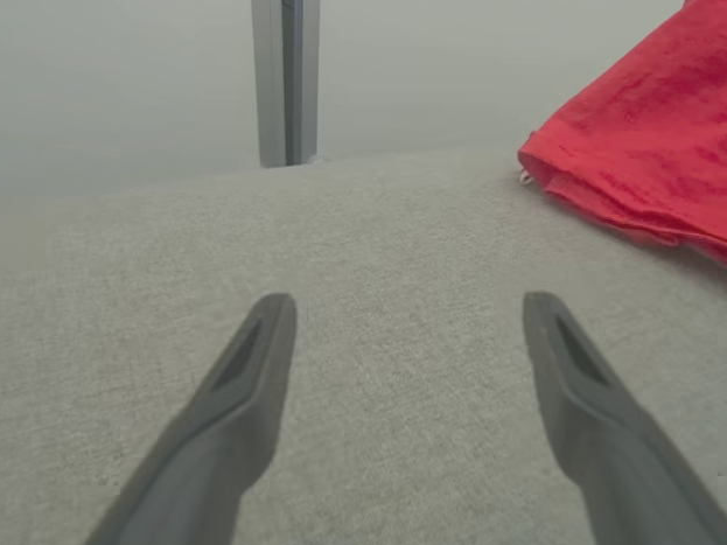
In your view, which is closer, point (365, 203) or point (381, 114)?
point (365, 203)

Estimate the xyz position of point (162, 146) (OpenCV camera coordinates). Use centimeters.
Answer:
(-19.1, -12.2, 56.9)

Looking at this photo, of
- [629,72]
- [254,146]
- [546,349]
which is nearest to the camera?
[546,349]

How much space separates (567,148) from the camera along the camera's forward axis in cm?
29.4

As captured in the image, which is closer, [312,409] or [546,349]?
[546,349]

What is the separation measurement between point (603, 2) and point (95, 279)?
70.7cm

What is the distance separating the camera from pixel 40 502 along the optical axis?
0.484 feet

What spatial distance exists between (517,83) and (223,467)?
0.716 metres

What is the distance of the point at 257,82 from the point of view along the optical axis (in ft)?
1.895

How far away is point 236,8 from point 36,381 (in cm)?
44.9

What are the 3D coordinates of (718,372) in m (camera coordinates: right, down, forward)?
(0.124, 0.035, 0.187)

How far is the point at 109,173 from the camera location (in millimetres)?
560

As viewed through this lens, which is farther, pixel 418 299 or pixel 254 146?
pixel 254 146

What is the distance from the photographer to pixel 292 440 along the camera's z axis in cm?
16.3

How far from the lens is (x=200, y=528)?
0.223ft

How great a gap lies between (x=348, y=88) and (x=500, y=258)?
433 mm

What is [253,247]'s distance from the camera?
25.3 cm

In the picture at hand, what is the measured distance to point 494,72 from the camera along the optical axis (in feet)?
2.240

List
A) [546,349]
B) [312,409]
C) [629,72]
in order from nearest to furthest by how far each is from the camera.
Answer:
[546,349]
[312,409]
[629,72]

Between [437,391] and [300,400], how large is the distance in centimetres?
4.2

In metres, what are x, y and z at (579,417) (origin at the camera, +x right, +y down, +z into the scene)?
(0.029, 0.020, 0.076)

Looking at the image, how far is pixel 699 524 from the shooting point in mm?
58

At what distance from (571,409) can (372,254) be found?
0.176 meters
